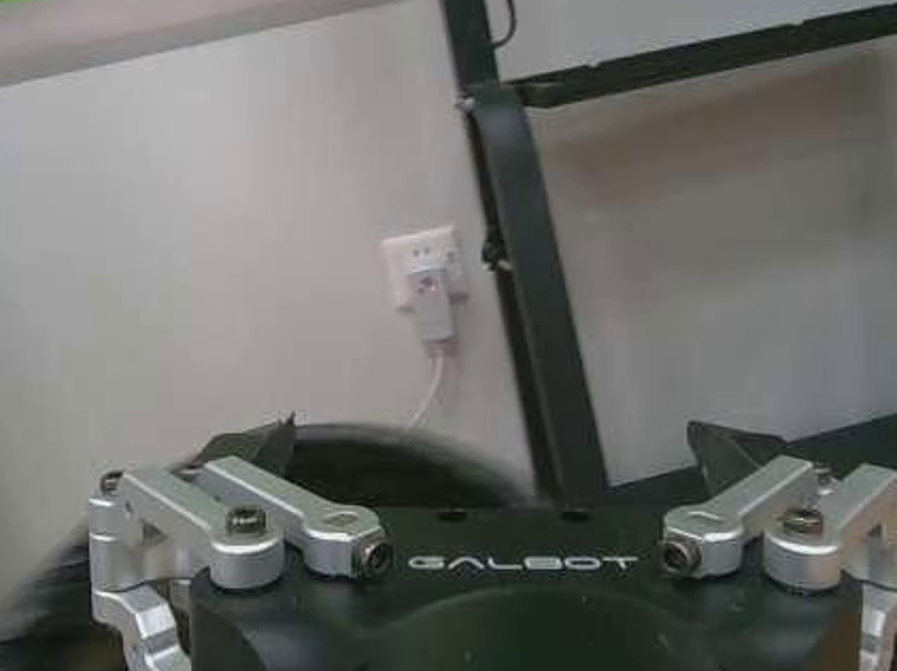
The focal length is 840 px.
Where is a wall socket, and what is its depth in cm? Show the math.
Location: (409, 251)
Edge pixels: (387, 274), (462, 260)
Span in the image = √((462 − 387)² + (274 − 260)²) = 76 px
True span ≈ 8.8 cm
Distance = focal length × true span / span in the image = 840 × 8.8 / 76 = 97.3 cm
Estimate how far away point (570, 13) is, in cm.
93.0
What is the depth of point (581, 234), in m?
0.978
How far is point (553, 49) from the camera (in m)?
0.937
